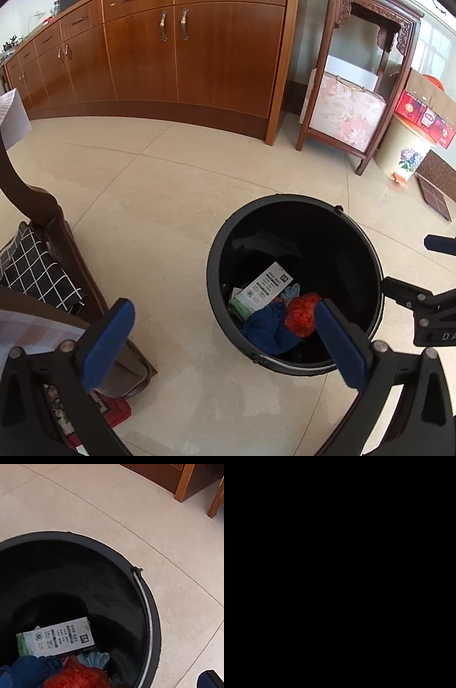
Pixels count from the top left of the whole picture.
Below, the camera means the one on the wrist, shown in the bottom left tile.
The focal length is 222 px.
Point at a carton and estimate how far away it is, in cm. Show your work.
Position in the image: (55, 640)
Edge pixels: (17, 647), (90, 631)
Apparent size = √((90 - 17)² + (647 - 631)²) = 75 px
Actual size ≈ 13.0 cm
Distance = focal length × actual size / apparent size = 222 × 13.0 / 75 = 38.5 cm
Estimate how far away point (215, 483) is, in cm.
75.9
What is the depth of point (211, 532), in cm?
61.0
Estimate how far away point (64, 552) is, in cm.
26.2
